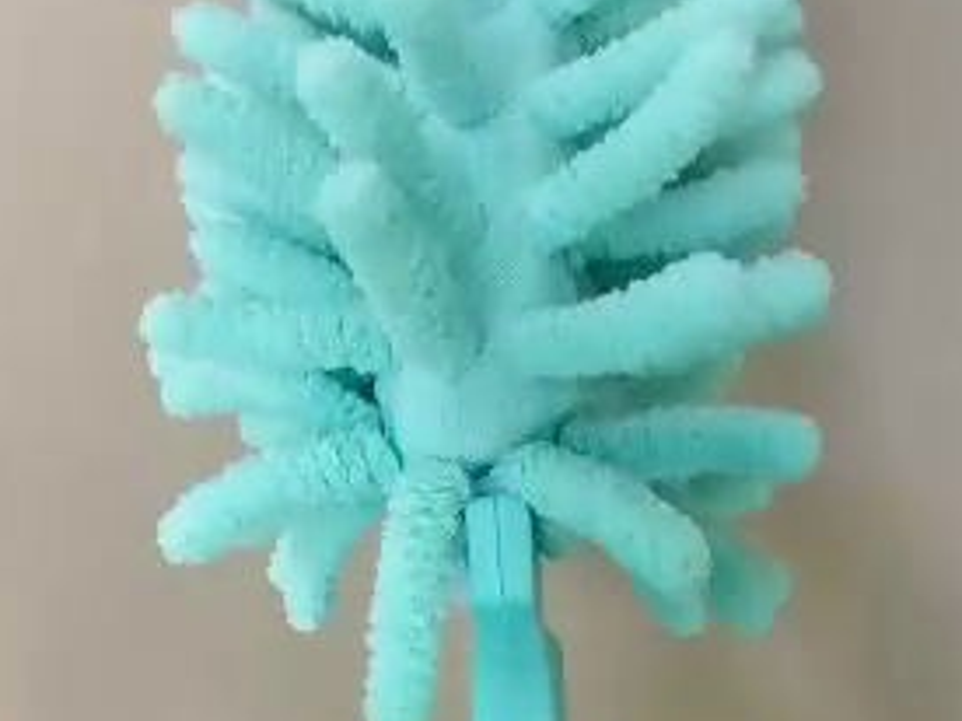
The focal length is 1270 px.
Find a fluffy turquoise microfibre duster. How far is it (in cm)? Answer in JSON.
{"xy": [484, 131], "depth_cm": 11.3}
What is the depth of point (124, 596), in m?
0.307
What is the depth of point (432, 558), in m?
0.114
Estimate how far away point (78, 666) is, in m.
0.312
